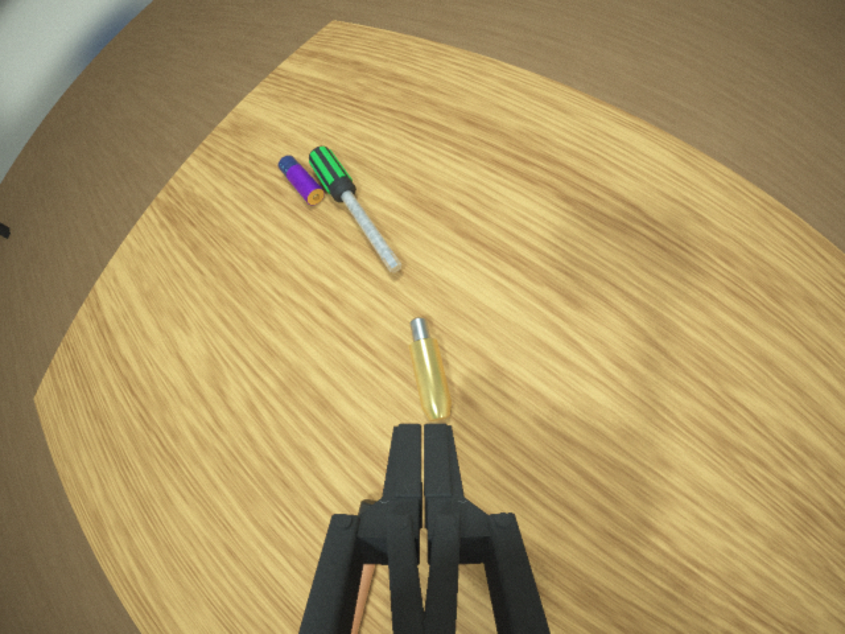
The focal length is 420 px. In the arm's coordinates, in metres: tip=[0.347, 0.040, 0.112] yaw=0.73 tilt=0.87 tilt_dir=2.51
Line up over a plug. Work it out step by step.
Plug: pixel (429, 371)
Where the gripper would land if it went straight down: (456, 446)
Gap right in the picture ≈ -0.011 m
Gap up in the picture ≈ 0.036 m
Picture right, in the arm's axes = (cos(yaw), sin(yaw)) = (cos(0.73), sin(0.73)) = (0.745, 0.667)
Picture up, in the arm's axes = (-sin(yaw), cos(yaw)) = (-0.667, 0.745)
Move = gap right · picture right + gap up · picture up = -0.011 · (0.745, 0.667) + 0.036 · (-0.667, 0.745) = (-0.032, 0.019) m
Target = tip + move = (0.347, 0.040) + (-0.032, 0.019) = (0.315, 0.059) m
Length of the move = √((-0.032)² + 0.019²) = 0.037 m
Lined up before moving (within 0.02 m)? 0.037 ≥ 0.02, so no
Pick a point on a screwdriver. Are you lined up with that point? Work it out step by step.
Screwdriver: pixel (345, 193)
Where the gripper would land if it went straight down: (456, 446)
Gap right in the picture ≈ -0.065 m
Gap up in the picture ≈ 0.154 m
Picture right, in the arm's axes = (cos(yaw), sin(yaw)) = (cos(0.73), sin(0.73)) = (0.745, 0.667)
Picture up, in the arm's axes = (-sin(yaw), cos(yaw)) = (-0.667, 0.745)
Move = gap right · picture right + gap up · picture up = -0.065 · (0.745, 0.667) + 0.154 · (-0.667, 0.745) = (-0.151, 0.071) m
Target = tip + move = (0.347, 0.040) + (-0.151, 0.071) = (0.196, 0.111) m
Length of the move = √((-0.151)² + 0.071²) = 0.167 m
Lined up (within 0.02 m)? 0.167 ≥ 0.02, so no
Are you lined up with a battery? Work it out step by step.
Battery: pixel (301, 180)
Where the gripper would land if it went straight down: (456, 446)
Gap right in the picture ≈ -0.098 m
Gap up in the picture ≈ 0.174 m
Picture right, in the arm's axes = (cos(yaw), sin(yaw)) = (cos(0.73), sin(0.73)) = (0.745, 0.667)
Picture up, in the arm's axes = (-sin(yaw), cos(yaw)) = (-0.667, 0.745)
Move = gap right · picture right + gap up · picture up = -0.098 · (0.745, 0.667) + 0.174 · (-0.667, 0.745) = (-0.189, 0.064) m
Target = tip + move = (0.347, 0.040) + (-0.189, 0.064) = (0.158, 0.104) m
Length of the move = √((-0.189)² + 0.064²) = 0.200 m
Lined up (within 0.02 m)? 0.200 ≥ 0.02, so no
